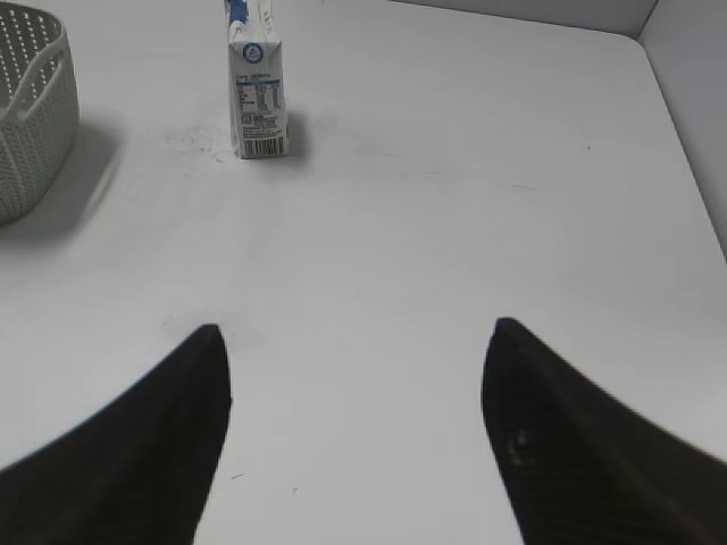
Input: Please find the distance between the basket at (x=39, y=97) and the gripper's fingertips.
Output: 35.3 centimeters
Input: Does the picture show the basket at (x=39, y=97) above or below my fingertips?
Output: above
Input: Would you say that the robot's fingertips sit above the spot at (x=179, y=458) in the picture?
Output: yes
